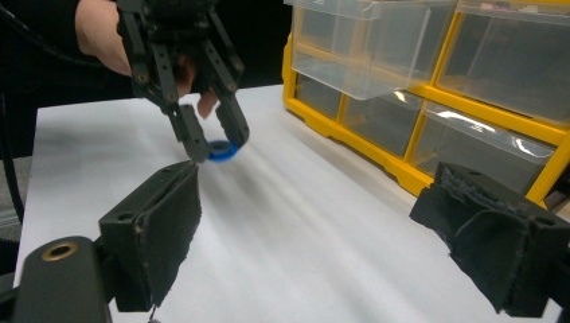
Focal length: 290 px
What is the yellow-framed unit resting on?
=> A white surface
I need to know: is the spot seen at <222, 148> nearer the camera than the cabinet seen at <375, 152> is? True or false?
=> True
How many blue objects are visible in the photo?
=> One
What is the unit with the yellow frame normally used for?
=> Storing small items
